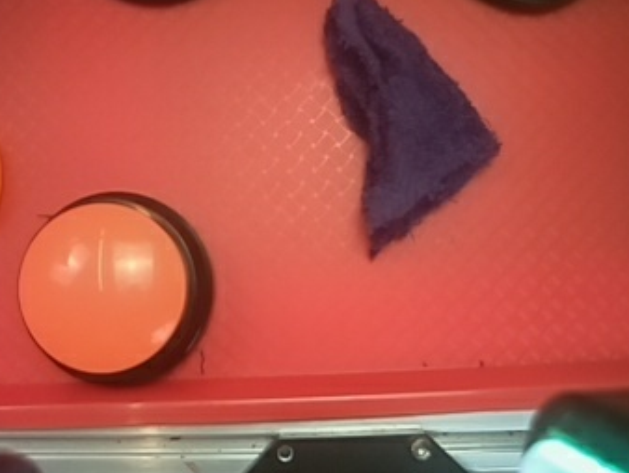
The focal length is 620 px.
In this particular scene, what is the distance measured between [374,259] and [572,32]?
0.153 meters

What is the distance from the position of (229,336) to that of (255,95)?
117 mm

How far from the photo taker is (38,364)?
29.1 centimetres

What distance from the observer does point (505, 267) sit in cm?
30.1

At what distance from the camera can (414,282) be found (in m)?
0.298

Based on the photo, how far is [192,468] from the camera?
0.293m

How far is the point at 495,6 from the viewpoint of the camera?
311 mm

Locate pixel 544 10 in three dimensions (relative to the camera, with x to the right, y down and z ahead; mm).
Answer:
(116, -114, 313)

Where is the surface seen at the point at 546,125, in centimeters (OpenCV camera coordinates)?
(11.5, -5.5, 30.8)

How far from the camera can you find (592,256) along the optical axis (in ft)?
0.995

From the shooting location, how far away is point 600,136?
30.9 cm

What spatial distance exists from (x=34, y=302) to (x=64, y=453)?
0.277 ft

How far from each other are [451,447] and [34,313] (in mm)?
202

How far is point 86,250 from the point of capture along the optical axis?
260 millimetres

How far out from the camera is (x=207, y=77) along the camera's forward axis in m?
0.303

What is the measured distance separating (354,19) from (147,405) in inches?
8.08

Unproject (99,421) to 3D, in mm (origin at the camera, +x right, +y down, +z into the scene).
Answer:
(-100, 86, 278)

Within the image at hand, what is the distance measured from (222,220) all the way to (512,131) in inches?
5.88
